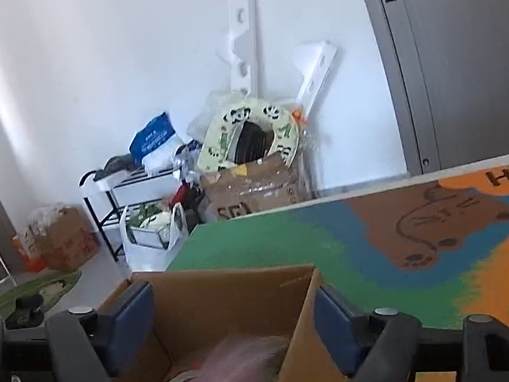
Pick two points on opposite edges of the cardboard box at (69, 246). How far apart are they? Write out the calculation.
Real size ≈ 30.5 cm
Edges: (52, 220), (81, 264)
Size in pixels = sqrt((81 - 52)^2 + (264 - 220)^2) = 53 px
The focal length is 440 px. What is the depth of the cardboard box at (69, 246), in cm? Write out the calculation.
Depth = focal length * real size / size in pixels = 440 * 30.5 / 53 = 253.2 cm
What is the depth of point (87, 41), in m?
2.070
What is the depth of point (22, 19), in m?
2.111
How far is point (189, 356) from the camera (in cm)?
33.1
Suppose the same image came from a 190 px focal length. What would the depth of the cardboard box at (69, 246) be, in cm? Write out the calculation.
Depth = focal length * real size / size in pixels = 190 * 30.5 / 53 = 109.3 cm
